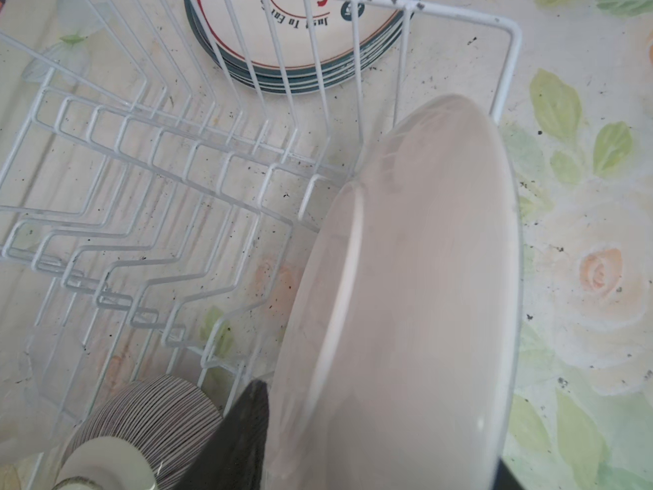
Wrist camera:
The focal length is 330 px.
<question>sideways offset the ribbed bowl near x=151, y=419 vs gripper
Measure in centimetres.</question>
<answer>11.6 to the left</answer>
<question>how far ahead of the gripper tips is the ribbed bowl near x=151, y=419 along its axis
Measure in centimetres. Number only.</question>
<answer>6.7</answer>
